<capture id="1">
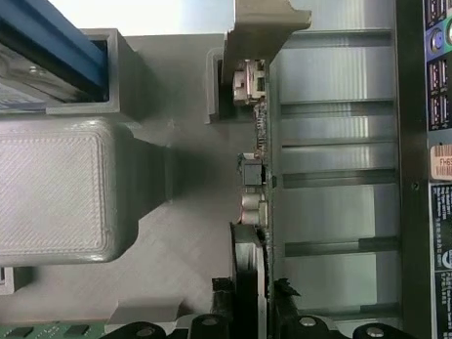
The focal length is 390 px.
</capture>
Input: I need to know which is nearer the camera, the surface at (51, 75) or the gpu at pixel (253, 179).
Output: The surface at (51, 75)
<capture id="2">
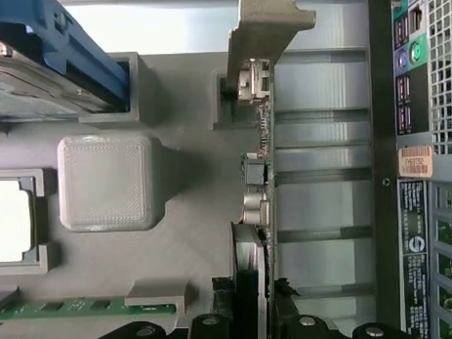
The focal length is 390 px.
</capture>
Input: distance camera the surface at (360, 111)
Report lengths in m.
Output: 0.258 metres
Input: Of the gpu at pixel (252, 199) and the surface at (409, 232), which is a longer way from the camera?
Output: The surface at (409, 232)
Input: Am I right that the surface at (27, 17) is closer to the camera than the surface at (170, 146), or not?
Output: Yes
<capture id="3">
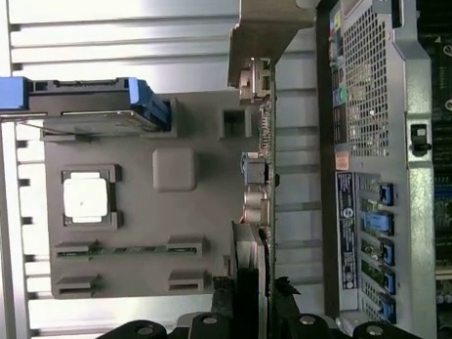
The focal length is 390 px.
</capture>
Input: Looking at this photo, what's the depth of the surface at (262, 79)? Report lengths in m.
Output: 0.143 metres
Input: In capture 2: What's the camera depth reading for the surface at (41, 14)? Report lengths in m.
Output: 0.108 metres
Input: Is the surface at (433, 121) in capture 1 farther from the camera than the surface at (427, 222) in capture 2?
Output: No
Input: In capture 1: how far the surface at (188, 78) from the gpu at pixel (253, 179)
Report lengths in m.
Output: 0.090 metres
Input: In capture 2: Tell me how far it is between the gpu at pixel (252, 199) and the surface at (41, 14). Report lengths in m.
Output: 0.095 metres
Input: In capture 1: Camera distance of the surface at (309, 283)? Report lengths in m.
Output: 0.222 metres
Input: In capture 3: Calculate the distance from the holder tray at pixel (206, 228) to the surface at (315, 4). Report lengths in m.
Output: 0.254 metres
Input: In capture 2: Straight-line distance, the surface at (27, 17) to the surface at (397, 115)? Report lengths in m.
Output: 0.210 metres
